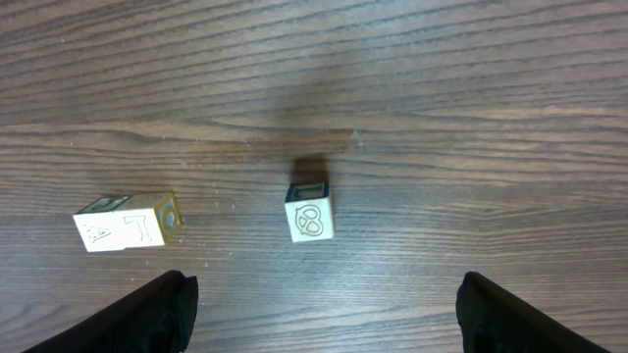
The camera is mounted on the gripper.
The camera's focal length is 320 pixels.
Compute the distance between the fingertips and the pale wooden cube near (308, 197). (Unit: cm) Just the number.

11.6

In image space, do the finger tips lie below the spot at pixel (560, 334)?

no

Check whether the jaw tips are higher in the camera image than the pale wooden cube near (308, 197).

no

